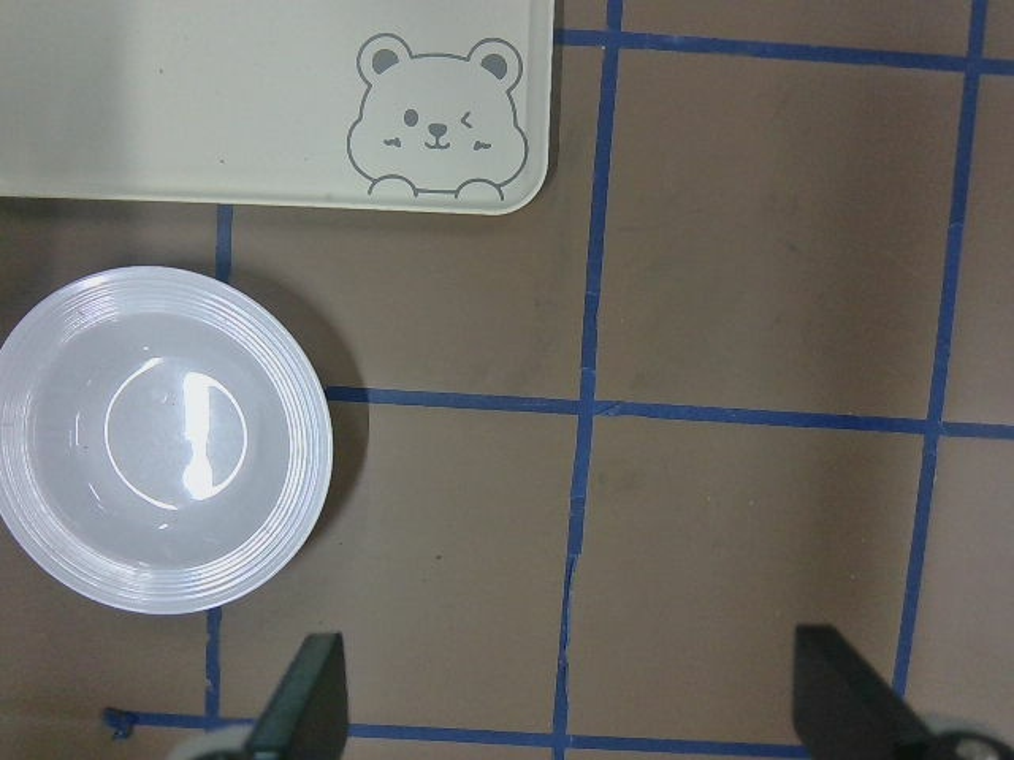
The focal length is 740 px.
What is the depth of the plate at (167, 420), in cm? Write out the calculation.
Real size ≈ 22.2 cm
Edge pixels: (166, 268), (166, 611)
Size in the image = 611 − 268 = 343 px
Depth = focal length × real size / size in the image = 740 × 22.2 / 343 = 47.9 cm
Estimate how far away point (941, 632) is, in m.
0.52
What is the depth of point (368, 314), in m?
0.49
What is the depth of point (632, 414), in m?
0.50
